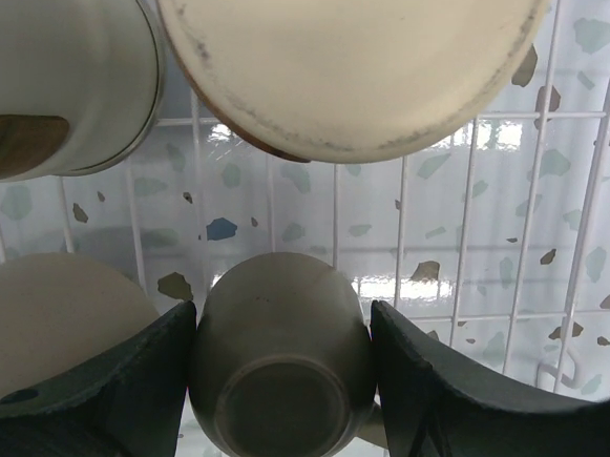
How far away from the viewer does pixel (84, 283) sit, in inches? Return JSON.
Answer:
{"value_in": 5.8}
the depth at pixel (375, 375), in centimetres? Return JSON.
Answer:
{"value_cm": 12.8}
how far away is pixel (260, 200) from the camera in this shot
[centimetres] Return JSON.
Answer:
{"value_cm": 20.3}
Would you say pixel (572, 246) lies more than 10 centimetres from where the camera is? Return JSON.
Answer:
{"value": true}
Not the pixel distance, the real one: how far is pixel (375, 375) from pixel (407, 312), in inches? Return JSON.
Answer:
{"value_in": 3.9}
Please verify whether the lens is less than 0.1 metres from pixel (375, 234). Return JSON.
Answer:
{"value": false}
